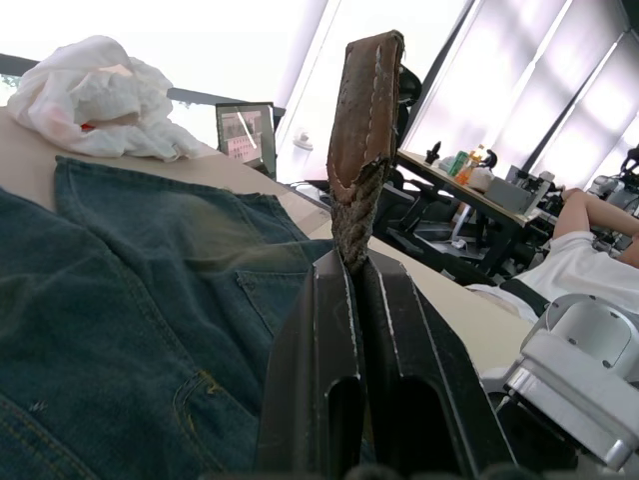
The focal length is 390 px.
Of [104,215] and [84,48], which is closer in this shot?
[104,215]

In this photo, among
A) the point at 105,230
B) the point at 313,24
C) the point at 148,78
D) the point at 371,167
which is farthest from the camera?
the point at 313,24

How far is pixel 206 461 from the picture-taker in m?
0.195

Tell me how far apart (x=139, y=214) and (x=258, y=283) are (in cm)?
13.2

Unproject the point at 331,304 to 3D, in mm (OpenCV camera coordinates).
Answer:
(3, 12, 69)

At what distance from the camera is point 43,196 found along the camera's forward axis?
0.337 m

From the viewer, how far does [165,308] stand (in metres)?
0.272

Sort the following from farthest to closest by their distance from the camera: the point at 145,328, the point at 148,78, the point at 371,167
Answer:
the point at 148,78
the point at 145,328
the point at 371,167

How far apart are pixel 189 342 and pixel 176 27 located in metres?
0.835

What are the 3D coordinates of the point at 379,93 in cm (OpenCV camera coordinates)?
(1.4, -3.3, 8.9)

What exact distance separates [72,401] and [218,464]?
0.264ft

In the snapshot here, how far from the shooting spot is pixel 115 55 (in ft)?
1.577

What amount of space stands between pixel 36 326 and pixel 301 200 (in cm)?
46.7

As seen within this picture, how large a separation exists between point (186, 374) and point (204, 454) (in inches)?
2.04

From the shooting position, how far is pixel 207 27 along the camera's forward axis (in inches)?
36.91

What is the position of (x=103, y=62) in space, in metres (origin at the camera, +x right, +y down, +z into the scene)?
(-0.259, -0.213, 0.469)

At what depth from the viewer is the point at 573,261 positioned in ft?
3.697

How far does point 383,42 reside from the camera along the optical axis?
91 millimetres

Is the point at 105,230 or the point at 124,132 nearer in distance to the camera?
the point at 105,230

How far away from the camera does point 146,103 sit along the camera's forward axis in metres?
0.520

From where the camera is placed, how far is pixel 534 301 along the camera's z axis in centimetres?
100.5

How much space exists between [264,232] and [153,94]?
0.865ft

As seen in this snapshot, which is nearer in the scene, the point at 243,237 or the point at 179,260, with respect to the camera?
the point at 179,260
